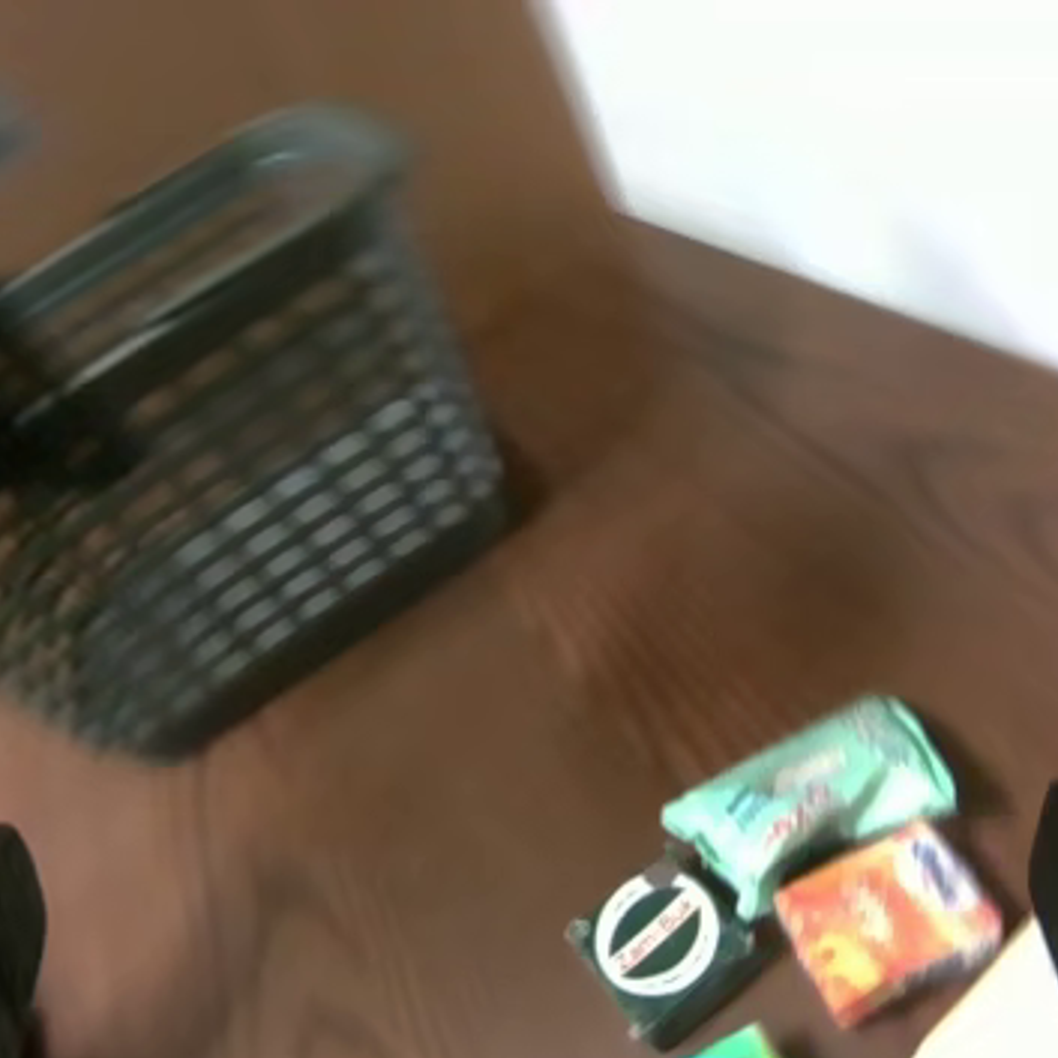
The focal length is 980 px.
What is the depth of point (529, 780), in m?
0.545
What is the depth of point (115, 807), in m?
0.681
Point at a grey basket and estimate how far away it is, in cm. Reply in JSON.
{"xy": [151, 594], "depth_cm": 58.7}
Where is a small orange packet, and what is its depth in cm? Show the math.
Pixel: (891, 918)
Opposite edges: (802, 964), (973, 878)
Size in the image = sqrt((973 - 802)^2 + (964 - 878)^2) = 191 px
Actual size ≈ 7.6 cm
Depth = focal length * actual size / size in the image = 980 * 7.6 / 191 = 39.0 cm
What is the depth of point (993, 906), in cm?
39.8
